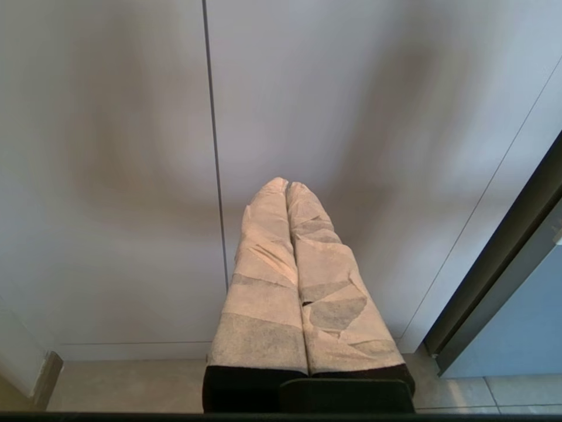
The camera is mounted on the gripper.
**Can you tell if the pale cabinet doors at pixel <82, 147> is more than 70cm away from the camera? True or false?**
False

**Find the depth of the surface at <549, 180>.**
Roughly 68.2cm from the viewpoint.

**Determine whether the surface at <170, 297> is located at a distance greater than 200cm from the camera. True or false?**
False

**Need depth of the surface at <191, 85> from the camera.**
Somewhere near 48.4cm.

